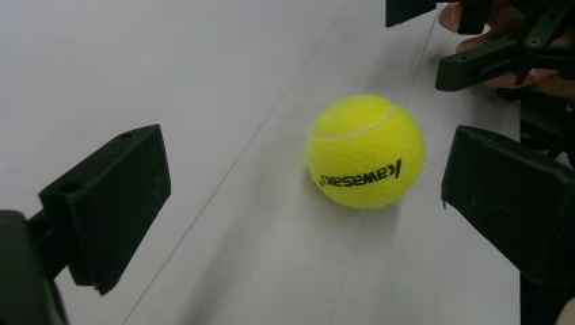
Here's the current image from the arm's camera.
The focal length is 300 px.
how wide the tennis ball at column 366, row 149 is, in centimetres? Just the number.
6.3
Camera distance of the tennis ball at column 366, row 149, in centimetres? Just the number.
14.6
